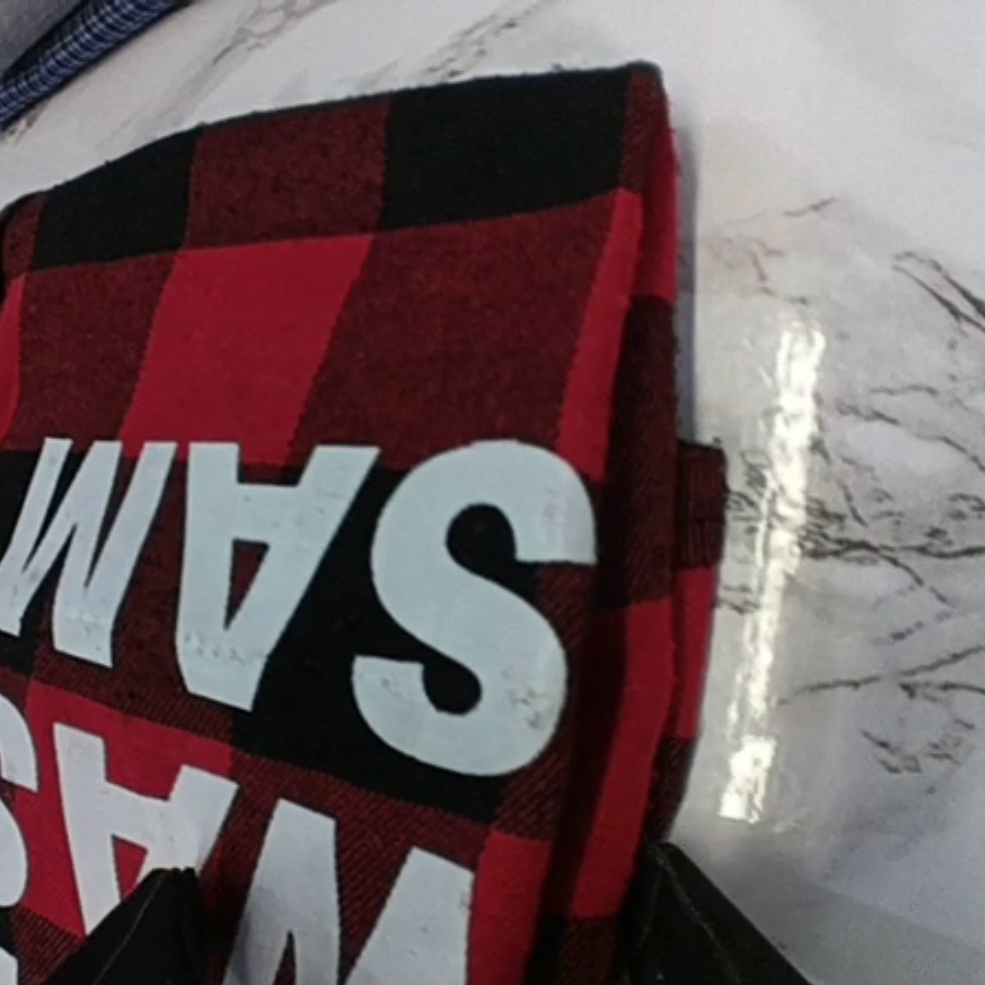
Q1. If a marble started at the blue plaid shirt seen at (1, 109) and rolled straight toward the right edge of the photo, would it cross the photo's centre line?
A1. Yes.

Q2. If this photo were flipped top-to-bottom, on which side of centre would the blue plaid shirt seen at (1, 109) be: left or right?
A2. Left.

